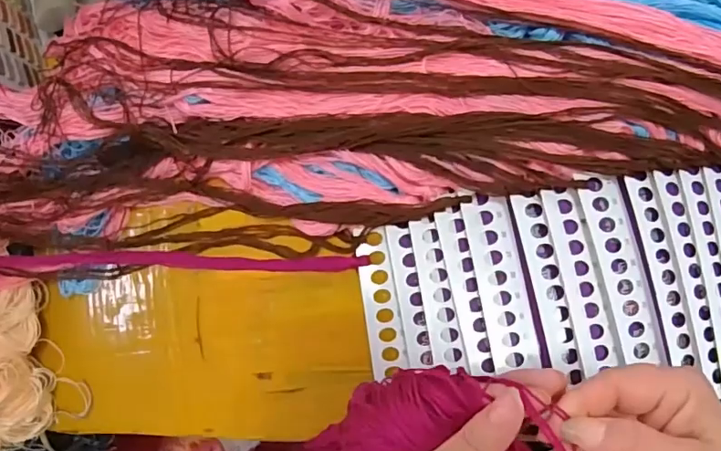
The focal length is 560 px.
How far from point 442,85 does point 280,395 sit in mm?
247

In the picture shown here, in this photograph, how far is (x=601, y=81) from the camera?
12.39 inches

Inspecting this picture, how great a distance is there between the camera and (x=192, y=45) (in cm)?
37.8

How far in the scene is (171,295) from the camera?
1.378ft

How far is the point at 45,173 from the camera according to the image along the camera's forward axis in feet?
1.318

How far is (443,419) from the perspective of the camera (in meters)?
0.209

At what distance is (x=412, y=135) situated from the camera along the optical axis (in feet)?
1.154

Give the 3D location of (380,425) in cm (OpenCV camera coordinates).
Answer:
(0.8, 8.2, 22.2)

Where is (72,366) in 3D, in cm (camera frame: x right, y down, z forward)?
(-25.4, 11.0, 43.3)

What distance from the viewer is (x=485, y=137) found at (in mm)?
338

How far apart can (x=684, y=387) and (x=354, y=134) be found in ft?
0.817

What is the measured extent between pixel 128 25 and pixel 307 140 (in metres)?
0.170

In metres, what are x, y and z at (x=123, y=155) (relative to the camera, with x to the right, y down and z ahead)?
(-0.182, -0.060, 0.405)

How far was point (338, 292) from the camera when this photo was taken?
395mm

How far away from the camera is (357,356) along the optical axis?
0.391 metres
